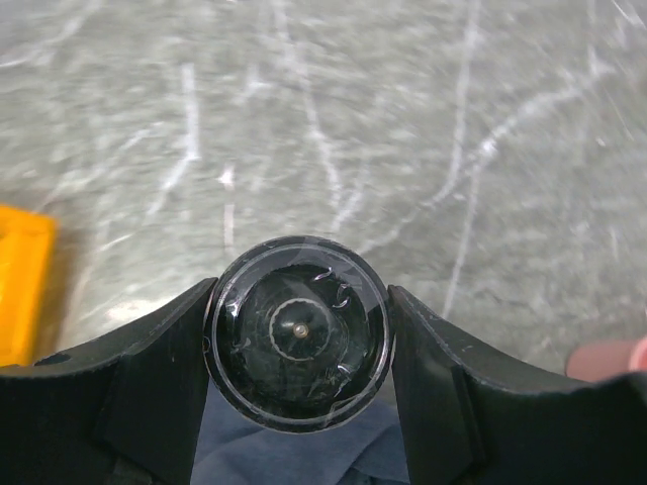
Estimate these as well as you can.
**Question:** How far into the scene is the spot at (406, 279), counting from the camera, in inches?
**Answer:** 12.8 inches

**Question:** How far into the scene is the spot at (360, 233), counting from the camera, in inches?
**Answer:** 13.1 inches

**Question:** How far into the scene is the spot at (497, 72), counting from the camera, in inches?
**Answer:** 14.5 inches

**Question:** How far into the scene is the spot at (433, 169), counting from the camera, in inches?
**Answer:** 13.6 inches

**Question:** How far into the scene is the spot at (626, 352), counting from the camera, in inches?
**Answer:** 9.3 inches

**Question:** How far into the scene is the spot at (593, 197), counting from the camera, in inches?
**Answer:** 13.3 inches

